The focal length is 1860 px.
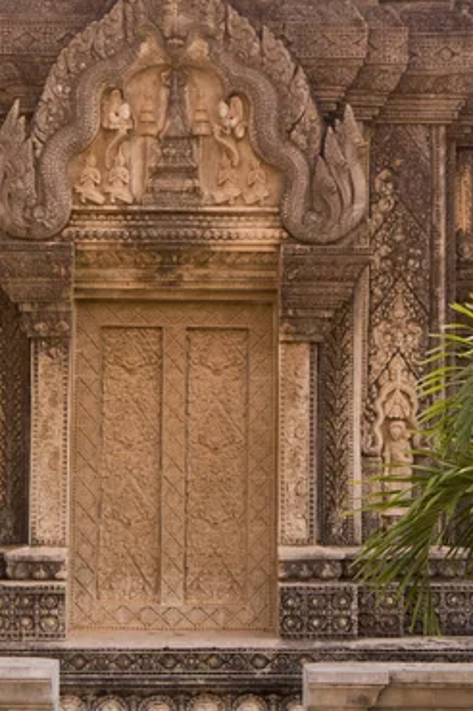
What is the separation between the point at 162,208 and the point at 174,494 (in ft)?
6.32

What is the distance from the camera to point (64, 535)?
11.9 metres

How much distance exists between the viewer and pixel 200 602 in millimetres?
12317

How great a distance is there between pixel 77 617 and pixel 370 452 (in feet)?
7.31

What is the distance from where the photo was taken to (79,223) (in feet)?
39.3

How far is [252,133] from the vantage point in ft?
39.5

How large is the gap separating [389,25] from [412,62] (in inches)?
11.3

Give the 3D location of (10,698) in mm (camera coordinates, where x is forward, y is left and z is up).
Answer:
(9146, 1120, -1702)

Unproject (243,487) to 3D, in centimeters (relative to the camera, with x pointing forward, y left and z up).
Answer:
(1241, -5, -88)

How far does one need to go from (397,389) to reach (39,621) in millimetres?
2802

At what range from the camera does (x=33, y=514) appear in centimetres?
1188

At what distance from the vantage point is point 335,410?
1221cm

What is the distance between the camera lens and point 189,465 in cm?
1239

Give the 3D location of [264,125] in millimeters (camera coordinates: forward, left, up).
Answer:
(12004, -178, 1474)

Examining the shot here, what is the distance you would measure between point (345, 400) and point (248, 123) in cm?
190

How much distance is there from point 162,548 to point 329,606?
1268 millimetres

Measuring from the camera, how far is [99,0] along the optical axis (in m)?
12.3

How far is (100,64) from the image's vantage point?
39.2 ft
